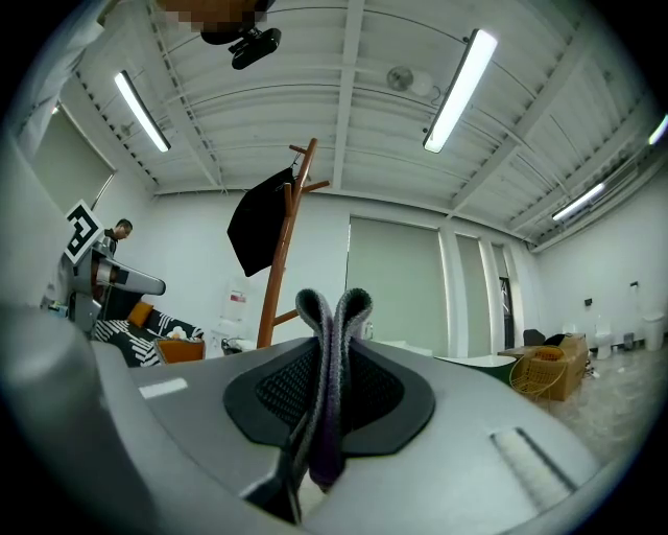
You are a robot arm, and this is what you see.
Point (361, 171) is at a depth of 1.903 metres.
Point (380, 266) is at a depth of 1.950 metres.
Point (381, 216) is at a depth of 2.170 metres.
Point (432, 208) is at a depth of 2.089 metres.
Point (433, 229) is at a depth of 2.261 metres.
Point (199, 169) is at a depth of 1.835 metres.
